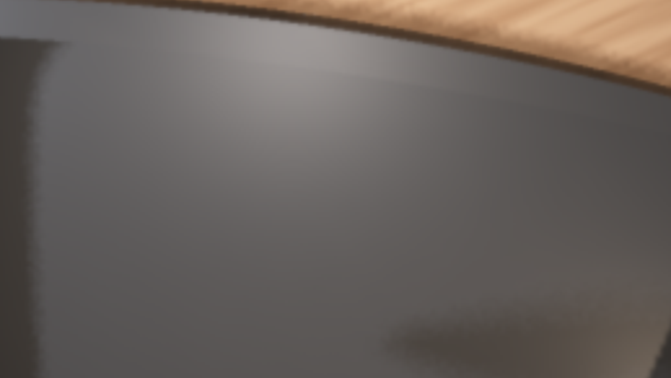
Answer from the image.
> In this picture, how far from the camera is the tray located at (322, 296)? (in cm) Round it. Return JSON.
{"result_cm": 15}
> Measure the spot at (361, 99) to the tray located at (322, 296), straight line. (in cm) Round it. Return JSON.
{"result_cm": 5}
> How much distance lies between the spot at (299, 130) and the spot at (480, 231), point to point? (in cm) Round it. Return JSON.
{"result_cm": 5}
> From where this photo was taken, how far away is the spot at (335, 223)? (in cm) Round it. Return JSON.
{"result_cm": 15}
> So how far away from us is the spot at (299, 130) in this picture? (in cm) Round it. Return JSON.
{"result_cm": 14}
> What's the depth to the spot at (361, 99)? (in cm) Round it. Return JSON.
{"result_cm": 14}
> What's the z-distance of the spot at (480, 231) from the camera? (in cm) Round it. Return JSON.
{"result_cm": 15}
